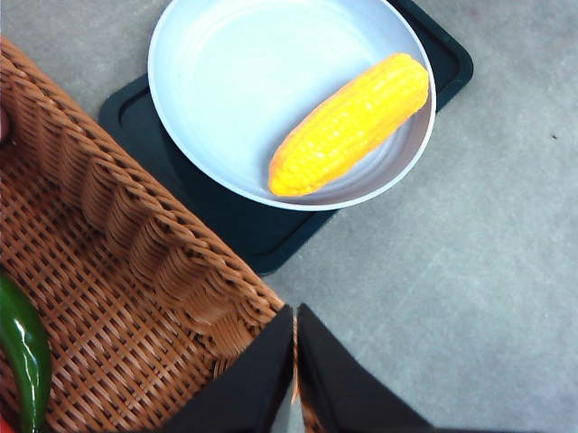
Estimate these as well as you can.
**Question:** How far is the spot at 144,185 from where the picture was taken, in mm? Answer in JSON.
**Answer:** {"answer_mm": 214}

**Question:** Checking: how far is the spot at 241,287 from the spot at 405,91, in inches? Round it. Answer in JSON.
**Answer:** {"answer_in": 7}

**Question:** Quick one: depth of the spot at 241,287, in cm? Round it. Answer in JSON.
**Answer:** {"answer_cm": 20}

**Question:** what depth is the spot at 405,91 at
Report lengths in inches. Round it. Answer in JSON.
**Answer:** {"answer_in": 11}

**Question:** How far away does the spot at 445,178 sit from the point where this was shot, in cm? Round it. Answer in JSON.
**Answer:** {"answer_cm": 32}

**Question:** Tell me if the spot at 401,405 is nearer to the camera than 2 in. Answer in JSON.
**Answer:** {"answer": false}

